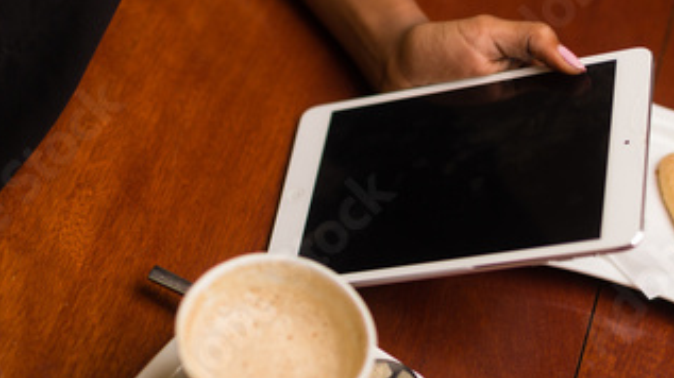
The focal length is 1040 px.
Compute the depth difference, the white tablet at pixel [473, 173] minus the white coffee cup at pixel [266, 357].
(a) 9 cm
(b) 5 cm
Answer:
a
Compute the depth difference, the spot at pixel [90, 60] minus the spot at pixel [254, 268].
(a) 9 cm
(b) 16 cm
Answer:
b
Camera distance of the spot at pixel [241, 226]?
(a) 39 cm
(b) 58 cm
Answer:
b
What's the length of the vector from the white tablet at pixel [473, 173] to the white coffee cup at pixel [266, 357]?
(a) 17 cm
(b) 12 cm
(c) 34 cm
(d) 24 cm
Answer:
a
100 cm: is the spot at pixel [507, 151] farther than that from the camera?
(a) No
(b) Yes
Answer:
a
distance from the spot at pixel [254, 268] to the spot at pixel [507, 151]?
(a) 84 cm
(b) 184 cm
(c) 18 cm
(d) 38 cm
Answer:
c
